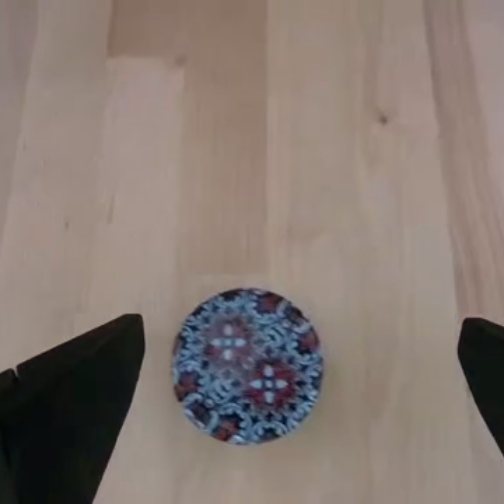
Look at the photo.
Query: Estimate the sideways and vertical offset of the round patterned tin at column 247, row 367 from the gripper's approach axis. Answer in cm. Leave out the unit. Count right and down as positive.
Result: -1.5, 4.8
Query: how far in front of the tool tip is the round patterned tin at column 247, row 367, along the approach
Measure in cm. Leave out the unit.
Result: 5.8
